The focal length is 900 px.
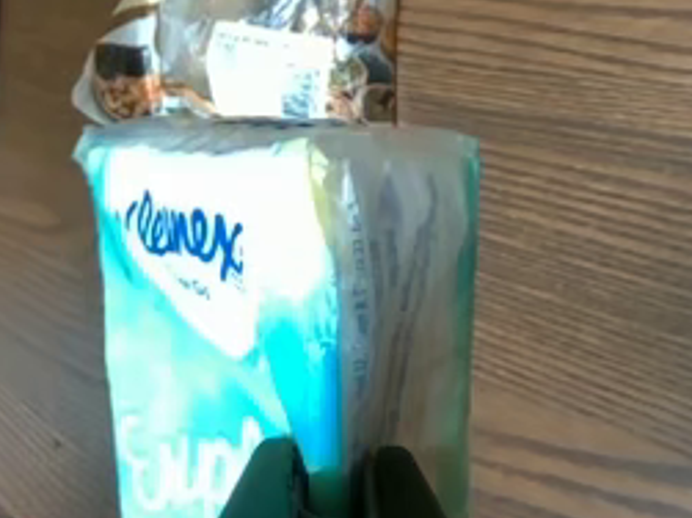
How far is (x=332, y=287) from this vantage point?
0.284 ft

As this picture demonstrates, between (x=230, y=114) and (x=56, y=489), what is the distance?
0.937ft

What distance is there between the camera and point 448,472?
107 mm

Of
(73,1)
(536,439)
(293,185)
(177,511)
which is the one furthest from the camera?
(73,1)

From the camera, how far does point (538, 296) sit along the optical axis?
0.285 m

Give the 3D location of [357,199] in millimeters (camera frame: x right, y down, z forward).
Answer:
(1, -6, 87)

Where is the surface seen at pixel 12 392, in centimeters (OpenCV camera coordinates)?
(-20.1, 7.9, 55.3)

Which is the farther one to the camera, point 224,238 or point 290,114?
point 290,114

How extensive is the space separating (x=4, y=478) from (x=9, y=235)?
5.91 inches

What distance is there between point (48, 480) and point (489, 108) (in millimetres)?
364

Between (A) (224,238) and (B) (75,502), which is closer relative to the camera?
(A) (224,238)

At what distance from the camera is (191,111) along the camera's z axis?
34.5 centimetres

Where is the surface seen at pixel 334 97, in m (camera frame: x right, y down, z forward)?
(-0.004, -0.057, 0.312)

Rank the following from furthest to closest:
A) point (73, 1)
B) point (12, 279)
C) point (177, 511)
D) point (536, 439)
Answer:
1. point (12, 279)
2. point (73, 1)
3. point (536, 439)
4. point (177, 511)

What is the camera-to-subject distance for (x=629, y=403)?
267 mm

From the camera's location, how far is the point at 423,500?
8.0 cm

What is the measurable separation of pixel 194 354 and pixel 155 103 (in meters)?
0.270

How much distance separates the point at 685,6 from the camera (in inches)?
9.53

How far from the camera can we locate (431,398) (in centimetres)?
10.2

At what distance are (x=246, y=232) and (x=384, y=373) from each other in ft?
0.067

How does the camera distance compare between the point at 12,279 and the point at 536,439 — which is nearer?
the point at 536,439

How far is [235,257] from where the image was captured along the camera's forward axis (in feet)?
0.312
